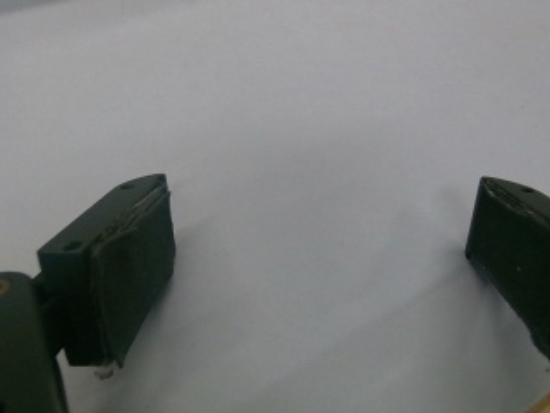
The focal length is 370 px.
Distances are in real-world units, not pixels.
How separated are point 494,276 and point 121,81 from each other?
0.466 ft

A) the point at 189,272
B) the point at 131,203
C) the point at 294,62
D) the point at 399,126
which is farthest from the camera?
the point at 294,62

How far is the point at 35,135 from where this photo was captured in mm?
132

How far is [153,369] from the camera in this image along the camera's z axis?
89mm

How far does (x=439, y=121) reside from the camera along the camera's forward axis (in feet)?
0.43

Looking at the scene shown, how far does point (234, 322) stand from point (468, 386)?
0.06 m

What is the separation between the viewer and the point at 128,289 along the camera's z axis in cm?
7.0

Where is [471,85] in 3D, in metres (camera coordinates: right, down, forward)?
(0.078, -0.048, 0.142)

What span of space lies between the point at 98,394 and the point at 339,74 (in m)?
0.13

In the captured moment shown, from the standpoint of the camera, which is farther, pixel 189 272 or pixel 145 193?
pixel 189 272

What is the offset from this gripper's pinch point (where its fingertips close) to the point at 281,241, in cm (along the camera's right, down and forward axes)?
(-0.9, 1.5, -0.1)

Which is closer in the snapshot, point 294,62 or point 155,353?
point 155,353

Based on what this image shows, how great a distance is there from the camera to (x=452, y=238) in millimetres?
105

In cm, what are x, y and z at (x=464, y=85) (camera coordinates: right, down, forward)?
(7.5, -4.8, 14.2)

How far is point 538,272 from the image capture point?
0.07m

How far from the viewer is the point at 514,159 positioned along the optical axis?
12.1 centimetres

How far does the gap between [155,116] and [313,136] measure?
0.06m

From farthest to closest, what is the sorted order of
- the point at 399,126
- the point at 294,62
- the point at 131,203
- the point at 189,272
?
the point at 294,62
the point at 399,126
the point at 189,272
the point at 131,203

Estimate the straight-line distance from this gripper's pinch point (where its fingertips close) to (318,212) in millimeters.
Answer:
8

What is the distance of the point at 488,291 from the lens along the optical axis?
0.315 feet

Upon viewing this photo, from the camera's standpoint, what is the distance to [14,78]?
0.490 ft

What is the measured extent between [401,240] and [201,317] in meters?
0.06

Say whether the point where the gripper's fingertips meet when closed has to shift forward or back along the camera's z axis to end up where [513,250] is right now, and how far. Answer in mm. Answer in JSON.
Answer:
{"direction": "back", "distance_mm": 33}

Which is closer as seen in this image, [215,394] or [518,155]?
[215,394]

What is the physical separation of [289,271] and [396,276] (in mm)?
29

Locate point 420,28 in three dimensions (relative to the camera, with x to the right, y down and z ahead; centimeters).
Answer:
(6.6, -8.1, 16.4)

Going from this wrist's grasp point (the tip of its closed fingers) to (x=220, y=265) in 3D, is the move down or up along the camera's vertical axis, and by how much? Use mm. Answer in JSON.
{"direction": "down", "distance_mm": 21}
